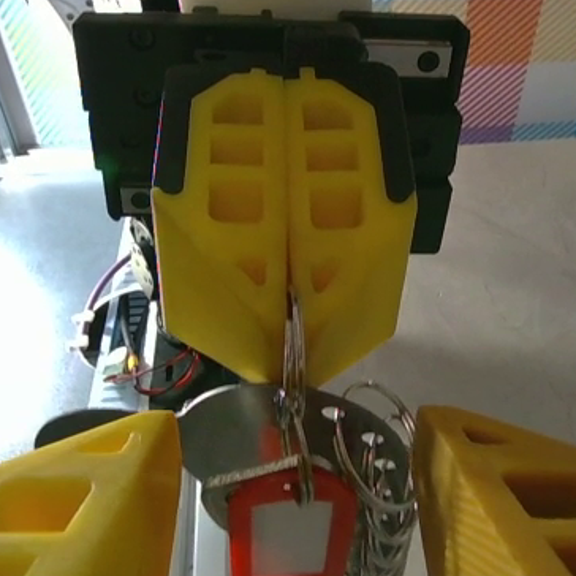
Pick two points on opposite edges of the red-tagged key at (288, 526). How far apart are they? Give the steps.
Actual span ≈ 2.0 cm
Opposite edges: (228, 526), (353, 526)
Span in pixels = 353 - 228 = 125 px
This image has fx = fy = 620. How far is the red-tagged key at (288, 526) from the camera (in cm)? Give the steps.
Distance = focal length * actual span / span in pixels = 620 * 2.0 / 125 = 9.9 cm
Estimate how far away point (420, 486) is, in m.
0.088
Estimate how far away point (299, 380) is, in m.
0.099
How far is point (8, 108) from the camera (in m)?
0.743
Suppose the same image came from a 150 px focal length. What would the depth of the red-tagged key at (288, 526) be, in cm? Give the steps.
Distance = focal length * actual span / span in pixels = 150 * 2.0 / 125 = 2.4 cm
